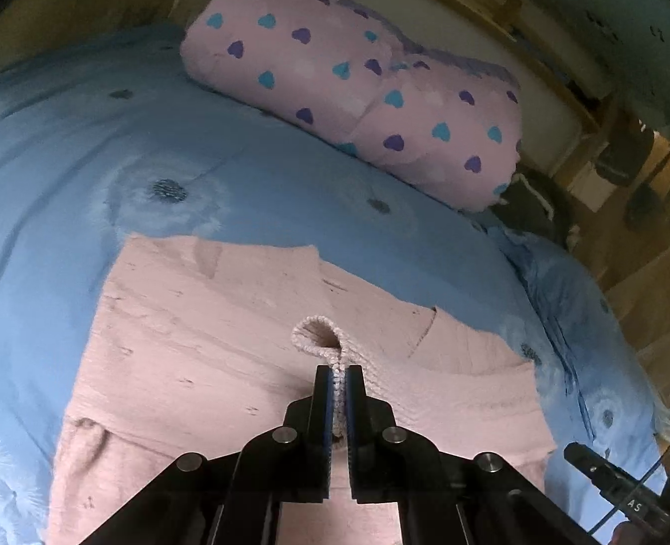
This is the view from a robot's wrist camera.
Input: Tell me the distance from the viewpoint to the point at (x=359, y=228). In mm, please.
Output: 441 mm.
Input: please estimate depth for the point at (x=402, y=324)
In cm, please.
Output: 31.9 cm.
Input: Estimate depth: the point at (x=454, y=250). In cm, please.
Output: 56.1 cm.
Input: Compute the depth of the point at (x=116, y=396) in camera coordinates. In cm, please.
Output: 13.9 cm.
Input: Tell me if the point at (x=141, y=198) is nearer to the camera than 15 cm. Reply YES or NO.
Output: NO.
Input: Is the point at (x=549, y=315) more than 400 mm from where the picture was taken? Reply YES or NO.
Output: YES.
